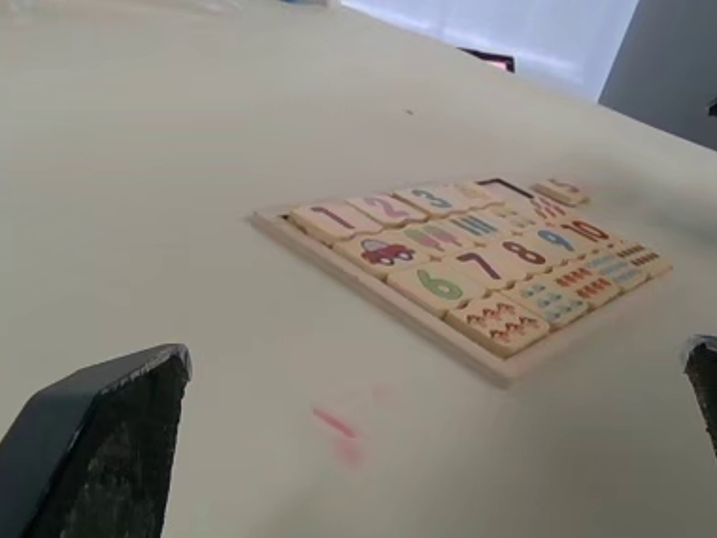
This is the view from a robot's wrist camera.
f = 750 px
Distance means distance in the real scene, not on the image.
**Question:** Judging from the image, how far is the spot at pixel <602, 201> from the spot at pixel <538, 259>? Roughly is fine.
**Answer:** Approx. 16 centimeters

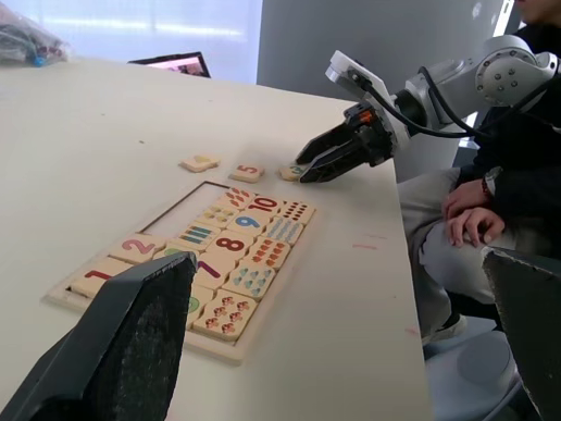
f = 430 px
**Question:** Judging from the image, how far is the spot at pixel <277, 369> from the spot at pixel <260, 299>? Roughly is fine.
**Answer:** Approx. 6 centimeters

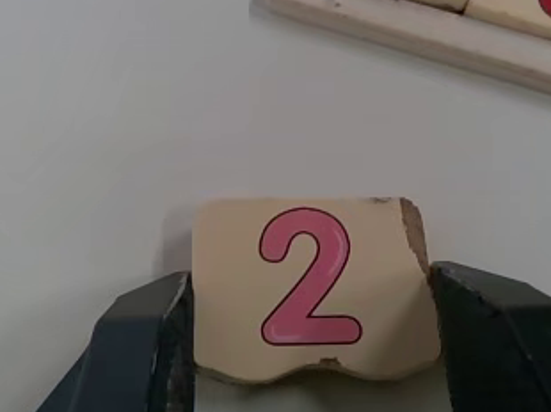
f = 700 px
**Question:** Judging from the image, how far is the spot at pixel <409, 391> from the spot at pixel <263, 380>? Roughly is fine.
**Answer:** Approx. 2 centimeters

